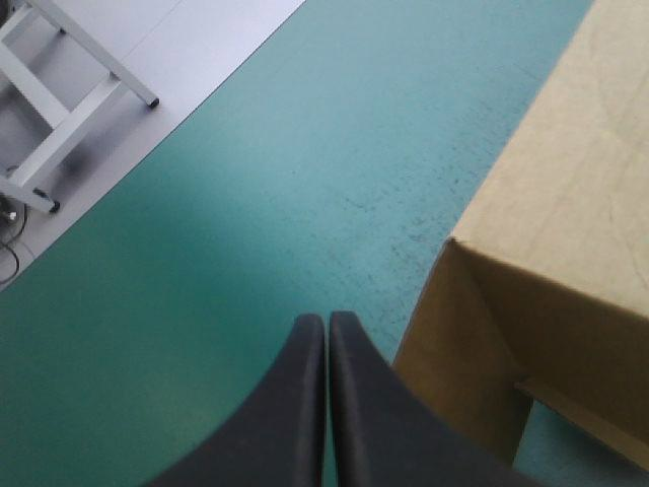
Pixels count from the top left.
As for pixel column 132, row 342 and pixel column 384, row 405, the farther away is pixel column 132, row 342.
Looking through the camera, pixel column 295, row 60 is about 579 millimeters away.
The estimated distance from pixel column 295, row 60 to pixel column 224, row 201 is 186 millimeters.
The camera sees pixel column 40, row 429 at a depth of 491 millimeters.
